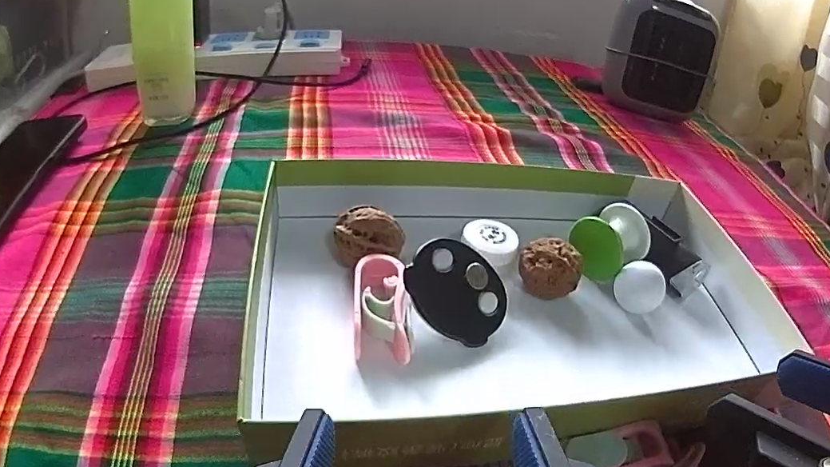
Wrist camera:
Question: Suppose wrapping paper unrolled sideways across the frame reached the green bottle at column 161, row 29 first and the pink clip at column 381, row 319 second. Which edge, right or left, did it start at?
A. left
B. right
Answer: A

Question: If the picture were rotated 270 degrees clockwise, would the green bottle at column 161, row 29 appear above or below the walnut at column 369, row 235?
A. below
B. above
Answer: A

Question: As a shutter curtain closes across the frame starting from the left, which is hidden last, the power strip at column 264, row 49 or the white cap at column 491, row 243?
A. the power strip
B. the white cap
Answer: B

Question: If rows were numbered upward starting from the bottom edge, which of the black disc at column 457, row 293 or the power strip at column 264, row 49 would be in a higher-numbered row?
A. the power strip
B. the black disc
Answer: A

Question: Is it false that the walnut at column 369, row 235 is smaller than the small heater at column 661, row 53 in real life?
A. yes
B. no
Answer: B

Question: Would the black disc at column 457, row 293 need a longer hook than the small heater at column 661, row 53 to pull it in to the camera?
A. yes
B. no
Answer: B

